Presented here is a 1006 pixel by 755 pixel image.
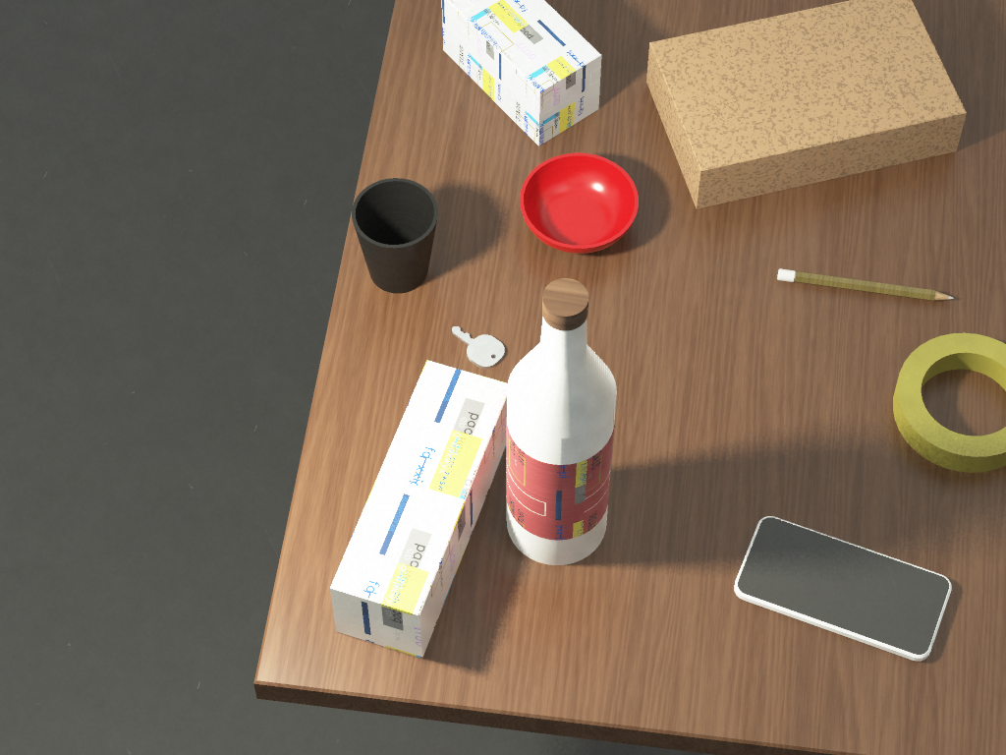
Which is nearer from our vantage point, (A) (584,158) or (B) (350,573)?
(B) (350,573)

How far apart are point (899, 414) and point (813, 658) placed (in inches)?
8.48

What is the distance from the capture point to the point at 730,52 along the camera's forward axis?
1.929m

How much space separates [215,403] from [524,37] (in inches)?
32.32

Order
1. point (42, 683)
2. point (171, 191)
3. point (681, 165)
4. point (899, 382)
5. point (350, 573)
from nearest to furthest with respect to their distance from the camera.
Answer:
point (350, 573) → point (899, 382) → point (681, 165) → point (42, 683) → point (171, 191)

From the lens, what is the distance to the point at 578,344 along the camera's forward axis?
152.2 cm

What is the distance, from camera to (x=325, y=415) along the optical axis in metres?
1.801

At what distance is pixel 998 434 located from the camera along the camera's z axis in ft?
5.787

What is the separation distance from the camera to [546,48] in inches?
75.03

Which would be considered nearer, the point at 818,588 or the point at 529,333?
the point at 818,588

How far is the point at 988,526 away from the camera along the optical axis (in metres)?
1.748

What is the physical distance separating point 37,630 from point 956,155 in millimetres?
1105

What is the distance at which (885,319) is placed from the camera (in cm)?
184.9

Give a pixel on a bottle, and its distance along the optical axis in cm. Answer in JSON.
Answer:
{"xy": [560, 435], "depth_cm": 157.2}

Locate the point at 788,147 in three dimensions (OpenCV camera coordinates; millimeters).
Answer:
(232, -186, 1875)

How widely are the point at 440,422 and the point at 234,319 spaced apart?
97.9cm

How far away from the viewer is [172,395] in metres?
2.597

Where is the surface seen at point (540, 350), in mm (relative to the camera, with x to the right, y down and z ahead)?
(25, -18, 1544)
